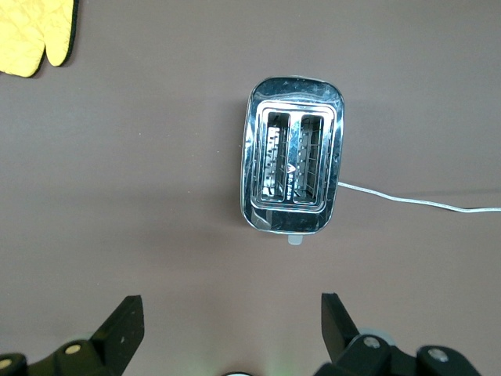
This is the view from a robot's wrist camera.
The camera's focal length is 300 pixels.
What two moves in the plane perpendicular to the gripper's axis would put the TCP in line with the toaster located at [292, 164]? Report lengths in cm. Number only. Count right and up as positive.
[7.7, 6.1]

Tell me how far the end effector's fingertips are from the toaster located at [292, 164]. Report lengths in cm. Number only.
33.9

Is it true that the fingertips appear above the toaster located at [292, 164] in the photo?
no

